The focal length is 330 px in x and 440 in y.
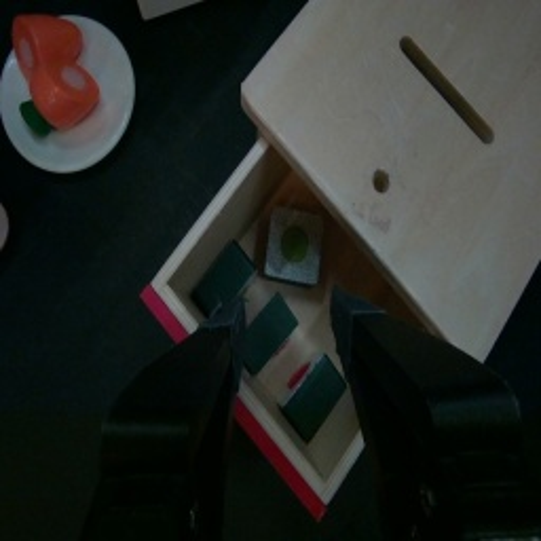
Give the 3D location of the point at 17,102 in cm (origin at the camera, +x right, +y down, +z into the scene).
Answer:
(-19.6, -9.6, 25.4)

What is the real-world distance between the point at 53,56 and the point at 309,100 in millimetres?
197

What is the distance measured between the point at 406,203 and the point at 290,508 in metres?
0.169

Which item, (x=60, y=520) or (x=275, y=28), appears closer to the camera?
(x=60, y=520)

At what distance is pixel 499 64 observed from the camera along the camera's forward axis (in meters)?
0.170

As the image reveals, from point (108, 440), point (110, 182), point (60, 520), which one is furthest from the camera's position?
point (110, 182)

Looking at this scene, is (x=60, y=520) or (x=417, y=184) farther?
(x=60, y=520)

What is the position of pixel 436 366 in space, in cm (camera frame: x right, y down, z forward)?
(4.3, 1.9, 8.6)

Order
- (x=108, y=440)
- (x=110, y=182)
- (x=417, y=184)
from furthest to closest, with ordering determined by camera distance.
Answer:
(x=110, y=182), (x=417, y=184), (x=108, y=440)

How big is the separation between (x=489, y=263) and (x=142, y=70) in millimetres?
272

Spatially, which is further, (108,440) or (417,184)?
(417,184)

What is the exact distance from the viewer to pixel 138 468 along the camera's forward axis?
0.231 feet

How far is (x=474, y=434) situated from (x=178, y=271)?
12.8 cm

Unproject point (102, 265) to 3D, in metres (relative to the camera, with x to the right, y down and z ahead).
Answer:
(-0.126, -0.002, 0.246)

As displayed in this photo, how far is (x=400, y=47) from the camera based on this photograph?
0.562ft

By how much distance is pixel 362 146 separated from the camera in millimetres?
159

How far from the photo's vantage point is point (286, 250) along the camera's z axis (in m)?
0.221

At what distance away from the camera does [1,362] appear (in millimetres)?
230

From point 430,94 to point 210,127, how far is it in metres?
0.168

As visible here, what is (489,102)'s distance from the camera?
167mm

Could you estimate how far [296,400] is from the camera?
0.202 meters

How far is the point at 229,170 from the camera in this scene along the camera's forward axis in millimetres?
265

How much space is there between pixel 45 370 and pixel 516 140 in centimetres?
30.8
